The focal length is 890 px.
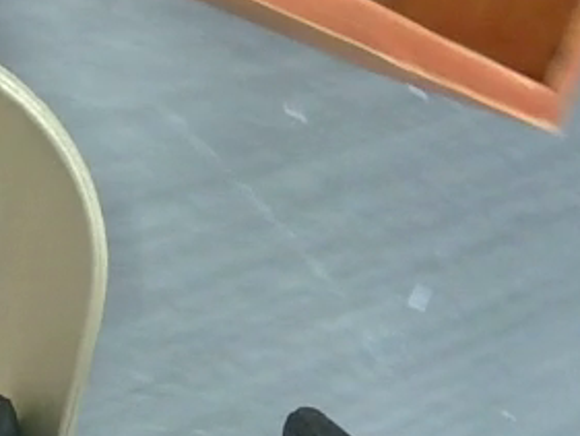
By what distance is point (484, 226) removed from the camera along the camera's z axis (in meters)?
0.247

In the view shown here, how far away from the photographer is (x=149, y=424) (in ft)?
0.662

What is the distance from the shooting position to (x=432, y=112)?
0.220m

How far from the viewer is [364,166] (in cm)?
21.3

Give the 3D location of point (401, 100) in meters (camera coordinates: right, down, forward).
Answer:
(0.025, -0.026, 0.213)

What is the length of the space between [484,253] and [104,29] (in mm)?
131

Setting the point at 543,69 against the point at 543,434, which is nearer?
the point at 543,69

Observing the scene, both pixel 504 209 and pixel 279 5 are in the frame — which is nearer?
pixel 279 5

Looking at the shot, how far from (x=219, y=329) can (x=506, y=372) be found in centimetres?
11.3

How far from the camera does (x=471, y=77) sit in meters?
0.151

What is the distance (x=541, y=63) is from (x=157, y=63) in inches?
2.71

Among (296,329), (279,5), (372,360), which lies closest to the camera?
(279,5)

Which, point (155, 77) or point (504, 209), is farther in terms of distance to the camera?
point (504, 209)

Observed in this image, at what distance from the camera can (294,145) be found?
0.198 m

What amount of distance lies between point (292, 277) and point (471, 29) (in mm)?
68

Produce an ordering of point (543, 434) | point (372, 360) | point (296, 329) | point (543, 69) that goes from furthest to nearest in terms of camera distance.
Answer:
point (543, 434)
point (372, 360)
point (296, 329)
point (543, 69)

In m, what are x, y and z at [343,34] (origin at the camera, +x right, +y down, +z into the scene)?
(0.007, -0.026, 0.132)

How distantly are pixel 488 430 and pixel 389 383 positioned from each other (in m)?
0.056

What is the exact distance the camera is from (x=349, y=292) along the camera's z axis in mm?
225

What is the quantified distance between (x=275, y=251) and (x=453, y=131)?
0.179 ft

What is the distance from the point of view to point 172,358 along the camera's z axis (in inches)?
7.82

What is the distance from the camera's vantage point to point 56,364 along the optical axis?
14.0 centimetres

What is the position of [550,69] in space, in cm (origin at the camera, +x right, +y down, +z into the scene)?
(4.4, -2.5, 16.6)
